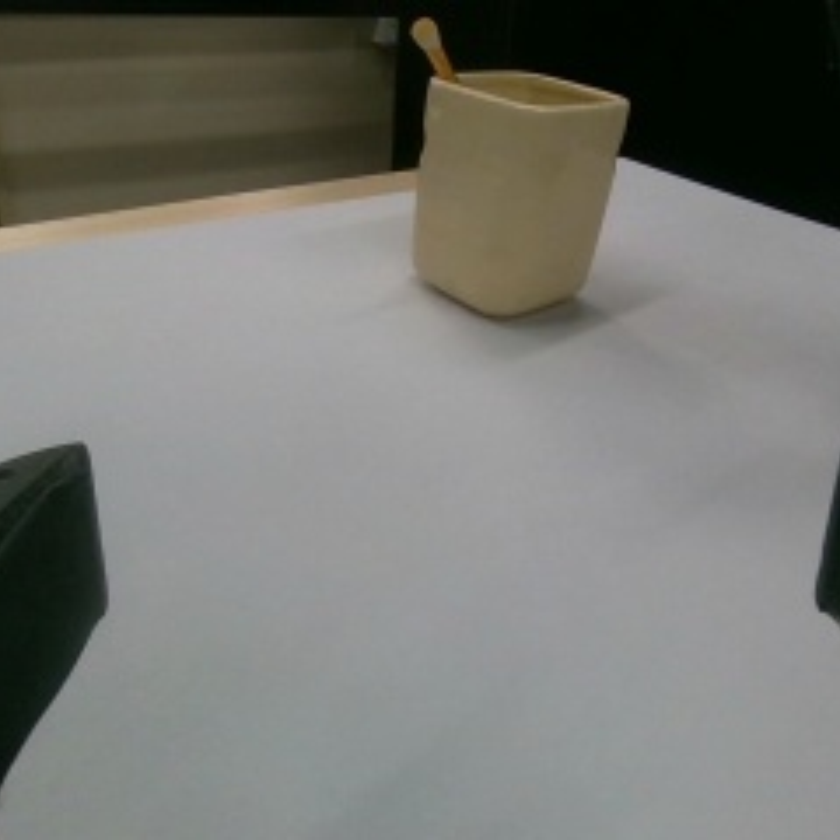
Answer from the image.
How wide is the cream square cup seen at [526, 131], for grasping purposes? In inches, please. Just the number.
4.0

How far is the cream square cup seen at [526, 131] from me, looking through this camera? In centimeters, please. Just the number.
34.9

